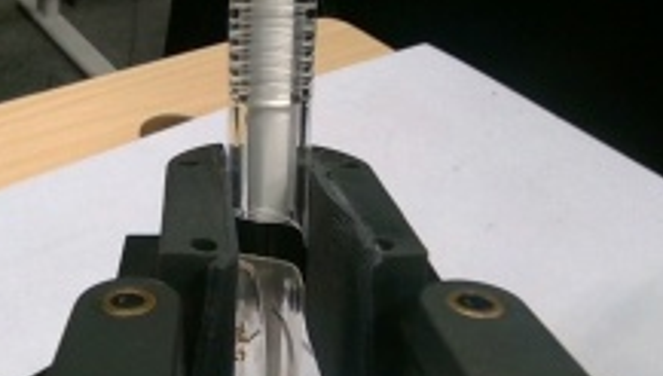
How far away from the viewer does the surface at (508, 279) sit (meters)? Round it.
Roughly 0.37 meters from the viewpoint.

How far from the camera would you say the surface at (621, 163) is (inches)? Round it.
That's 20 inches.

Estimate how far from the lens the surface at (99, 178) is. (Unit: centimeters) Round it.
It's 34 centimeters away.

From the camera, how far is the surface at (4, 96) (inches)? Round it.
Somewhere near 54 inches.

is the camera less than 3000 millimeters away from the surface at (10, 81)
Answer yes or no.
Yes

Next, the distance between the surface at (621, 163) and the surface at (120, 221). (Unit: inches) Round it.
That's roughly 14 inches.

